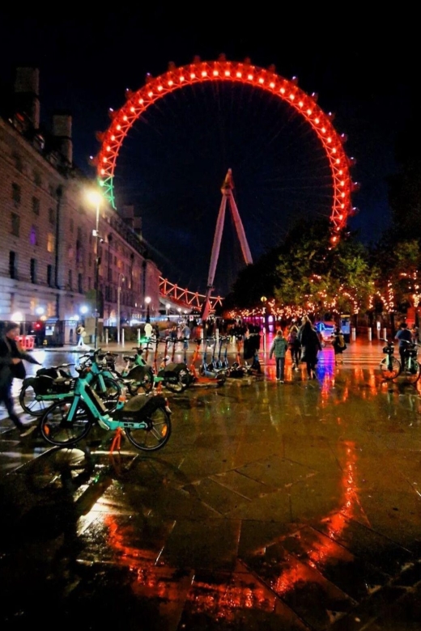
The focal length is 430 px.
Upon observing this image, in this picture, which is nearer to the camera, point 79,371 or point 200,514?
point 200,514

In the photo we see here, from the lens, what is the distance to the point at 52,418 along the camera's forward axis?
7074 mm

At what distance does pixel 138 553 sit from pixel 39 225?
40.5 m

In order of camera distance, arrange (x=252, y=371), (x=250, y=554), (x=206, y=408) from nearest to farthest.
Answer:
(x=250, y=554) < (x=206, y=408) < (x=252, y=371)

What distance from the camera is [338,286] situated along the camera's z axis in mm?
35281

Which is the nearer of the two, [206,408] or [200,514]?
[200,514]

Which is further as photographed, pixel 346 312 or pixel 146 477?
pixel 346 312

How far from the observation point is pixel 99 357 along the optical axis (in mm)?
11078

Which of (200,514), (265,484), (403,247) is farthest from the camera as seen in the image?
(403,247)

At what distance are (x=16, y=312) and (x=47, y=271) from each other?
807 centimetres

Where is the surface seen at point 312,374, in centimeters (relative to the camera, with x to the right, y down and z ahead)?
(342, 198, 1443)

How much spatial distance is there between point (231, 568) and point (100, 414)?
3.70 meters

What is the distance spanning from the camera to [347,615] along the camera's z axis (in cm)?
291

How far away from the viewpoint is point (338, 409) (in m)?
9.20

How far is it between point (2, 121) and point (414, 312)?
123 feet

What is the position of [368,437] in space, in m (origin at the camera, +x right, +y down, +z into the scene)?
(2.62, 2.01, 7.08)

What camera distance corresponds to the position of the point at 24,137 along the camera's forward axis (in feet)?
117

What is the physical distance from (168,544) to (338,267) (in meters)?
34.3

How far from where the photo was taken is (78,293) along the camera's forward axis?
158ft

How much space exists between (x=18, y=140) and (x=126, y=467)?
3584 centimetres

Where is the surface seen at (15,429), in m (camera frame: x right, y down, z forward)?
(-3.50, 2.06, 7.70)

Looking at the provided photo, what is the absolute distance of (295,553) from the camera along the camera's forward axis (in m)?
3.66

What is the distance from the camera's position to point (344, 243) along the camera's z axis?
1441 inches
